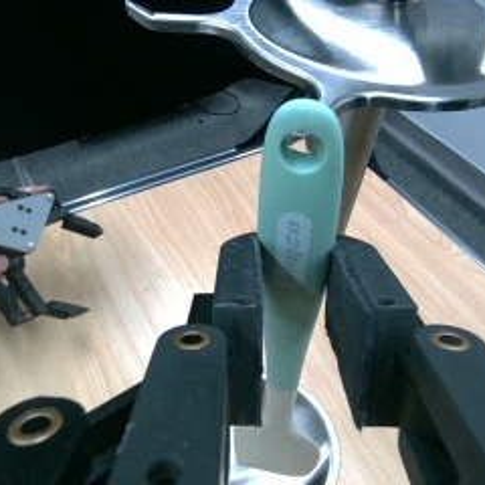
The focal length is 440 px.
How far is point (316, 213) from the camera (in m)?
0.093
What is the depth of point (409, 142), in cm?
179.9
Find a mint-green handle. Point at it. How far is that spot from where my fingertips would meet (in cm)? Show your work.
Where the fingertips would meet: pixel (290, 267), depth ≈ 11.2 cm
Mint-green handle: pixel (300, 176), depth ≈ 8.8 cm
Ahead = object depth - fingertip depth = 8.8 - 11.2 = -2.4 cm
Right of the fingertips ≈ 0.0 cm
Down from the fingertips ≈ -2.0 cm
Total distance = √(ahead² + right² + down²) = √((-2.4)² + 0.0² + (-2.0)²) = 3.1 cm
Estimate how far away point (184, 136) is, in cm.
174.6
